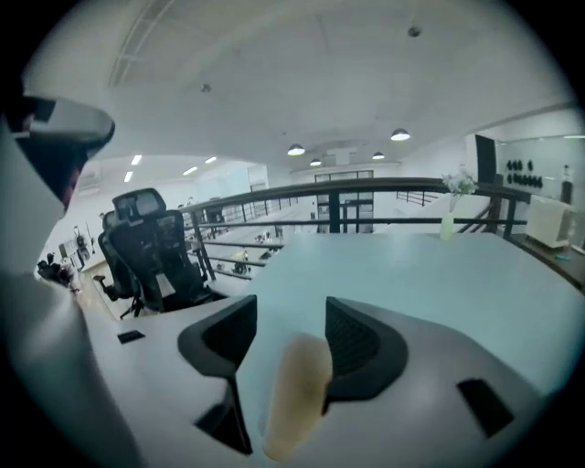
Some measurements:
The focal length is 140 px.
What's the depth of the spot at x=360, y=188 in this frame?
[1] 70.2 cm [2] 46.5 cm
[1]
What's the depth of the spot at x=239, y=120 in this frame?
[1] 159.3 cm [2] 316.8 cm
[2]
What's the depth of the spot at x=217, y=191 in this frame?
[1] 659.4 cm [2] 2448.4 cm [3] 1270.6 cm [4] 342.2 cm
[1]
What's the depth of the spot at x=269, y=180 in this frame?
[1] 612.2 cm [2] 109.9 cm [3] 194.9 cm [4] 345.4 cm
[1]
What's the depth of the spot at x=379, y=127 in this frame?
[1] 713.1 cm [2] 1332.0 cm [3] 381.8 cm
[3]
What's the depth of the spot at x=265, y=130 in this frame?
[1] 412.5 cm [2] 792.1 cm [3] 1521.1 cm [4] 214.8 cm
[1]
